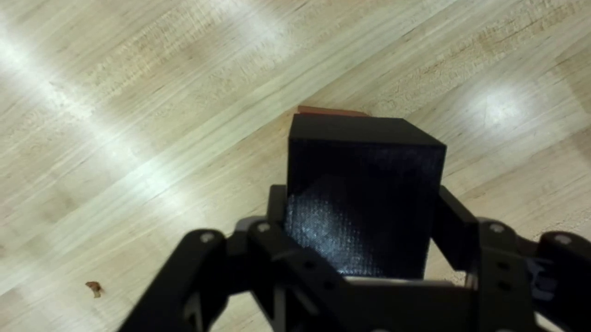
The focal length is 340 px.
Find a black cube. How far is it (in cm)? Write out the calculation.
Location: (364, 198)
Edge pixels: (286, 189), (434, 202)
Apparent size = √((434 - 286)² + (202 - 189)²) = 149 px
Real size ≈ 6.3 cm
Depth = focal length · real size / apparent size = 340 · 6.3 / 149 = 14.4 cm
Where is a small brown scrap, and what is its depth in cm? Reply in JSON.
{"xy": [94, 289], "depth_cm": 30.6}
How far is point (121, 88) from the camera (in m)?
0.258
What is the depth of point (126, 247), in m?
0.294
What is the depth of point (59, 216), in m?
0.287
